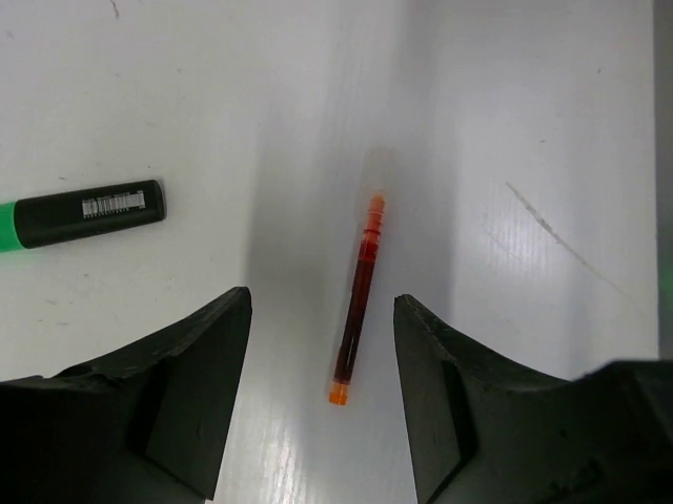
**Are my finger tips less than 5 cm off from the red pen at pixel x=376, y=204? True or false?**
False

